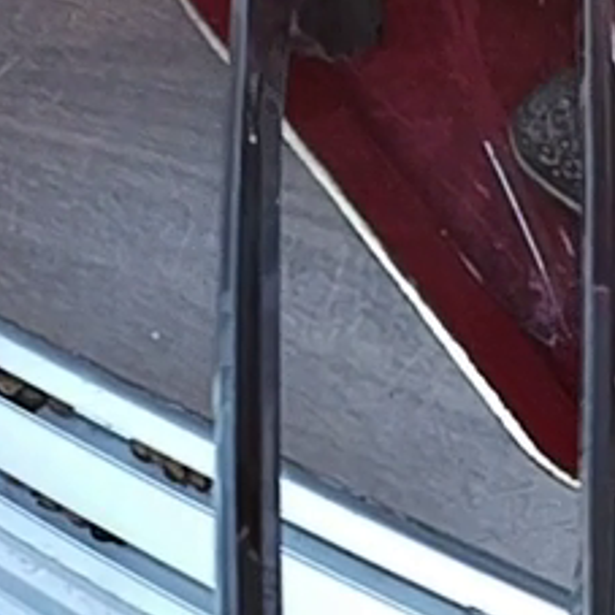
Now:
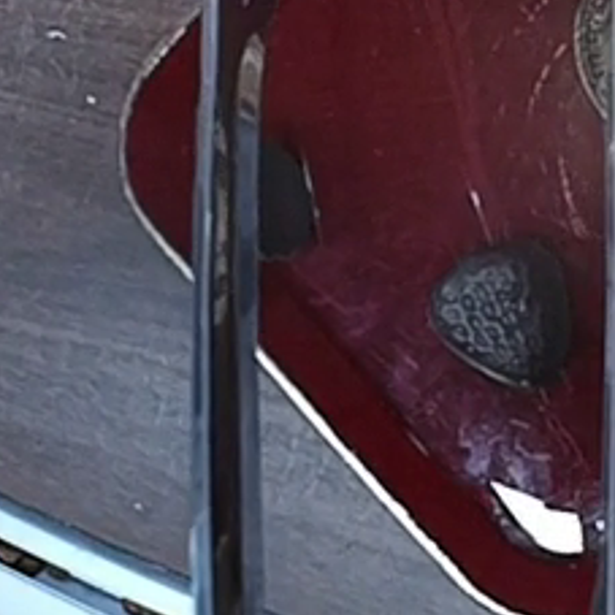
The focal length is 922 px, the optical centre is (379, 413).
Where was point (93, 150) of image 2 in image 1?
out of view
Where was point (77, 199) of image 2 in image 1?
out of view
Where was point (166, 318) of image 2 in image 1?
[203, 125]
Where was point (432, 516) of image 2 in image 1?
[492, 365]
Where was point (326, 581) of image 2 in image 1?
[362, 431]
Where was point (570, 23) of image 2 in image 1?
out of view
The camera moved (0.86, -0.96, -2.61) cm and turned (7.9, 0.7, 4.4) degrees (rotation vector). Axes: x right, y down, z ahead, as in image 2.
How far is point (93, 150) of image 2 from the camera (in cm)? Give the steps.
Same point in image 1: out of view, so can't triangulate
Depth by eye ≈ 23.2 cm
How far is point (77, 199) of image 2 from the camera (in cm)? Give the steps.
Same point in image 1: out of view, so can't triangulate
Depth by eye ≈ 23.6 cm
